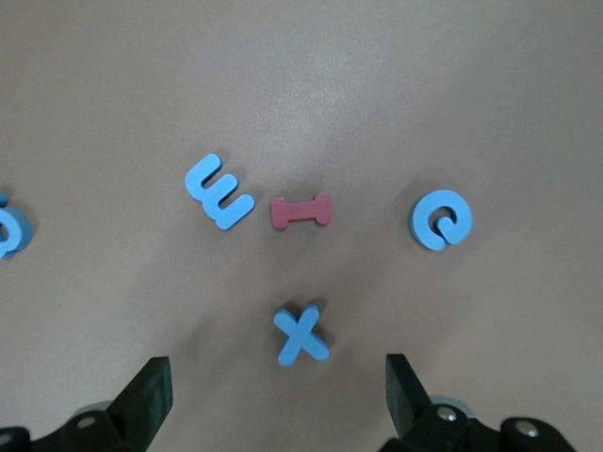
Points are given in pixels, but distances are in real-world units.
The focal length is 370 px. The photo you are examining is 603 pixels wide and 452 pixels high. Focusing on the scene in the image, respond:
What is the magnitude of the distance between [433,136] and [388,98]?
31 millimetres

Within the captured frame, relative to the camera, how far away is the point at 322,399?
0.211 meters

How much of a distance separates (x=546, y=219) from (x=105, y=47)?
0.824 ft

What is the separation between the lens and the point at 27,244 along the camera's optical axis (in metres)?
0.198

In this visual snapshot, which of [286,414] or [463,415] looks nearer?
[463,415]

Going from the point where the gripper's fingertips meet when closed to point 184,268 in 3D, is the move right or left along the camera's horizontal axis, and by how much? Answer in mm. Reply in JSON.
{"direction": "left", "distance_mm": 55}

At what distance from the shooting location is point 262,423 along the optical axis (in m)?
0.213

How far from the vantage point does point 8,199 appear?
0.194 metres

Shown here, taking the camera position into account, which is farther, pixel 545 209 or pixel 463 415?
pixel 545 209

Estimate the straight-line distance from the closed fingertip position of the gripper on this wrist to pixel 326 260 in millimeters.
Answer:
61

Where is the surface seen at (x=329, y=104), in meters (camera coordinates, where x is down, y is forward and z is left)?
(-0.065, 0.191, -0.013)

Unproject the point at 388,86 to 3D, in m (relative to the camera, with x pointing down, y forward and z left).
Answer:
(-0.074, 0.190, -0.044)

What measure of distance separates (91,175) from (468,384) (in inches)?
9.53

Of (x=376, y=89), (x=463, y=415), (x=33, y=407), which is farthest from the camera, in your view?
(x=33, y=407)

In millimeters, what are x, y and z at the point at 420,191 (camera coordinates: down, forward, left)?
(-19, 197, -63)

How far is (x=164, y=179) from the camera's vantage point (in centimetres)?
19.5

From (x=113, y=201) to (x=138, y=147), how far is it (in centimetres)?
3.2

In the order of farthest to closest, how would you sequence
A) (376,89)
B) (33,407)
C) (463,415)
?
(33,407) → (376,89) → (463,415)

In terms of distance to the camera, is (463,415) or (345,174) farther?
(345,174)

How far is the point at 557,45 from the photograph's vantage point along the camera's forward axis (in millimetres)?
187

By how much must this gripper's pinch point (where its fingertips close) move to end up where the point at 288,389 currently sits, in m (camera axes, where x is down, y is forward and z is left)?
(0.034, 0.047, -0.002)

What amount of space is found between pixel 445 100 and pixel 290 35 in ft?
0.286

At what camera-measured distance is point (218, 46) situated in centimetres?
18.6

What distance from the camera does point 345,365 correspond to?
0.209 metres

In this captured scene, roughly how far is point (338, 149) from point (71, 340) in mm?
184

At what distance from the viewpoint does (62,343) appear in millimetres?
205

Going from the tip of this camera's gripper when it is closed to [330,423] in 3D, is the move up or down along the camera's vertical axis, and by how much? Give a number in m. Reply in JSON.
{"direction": "down", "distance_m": 0.056}
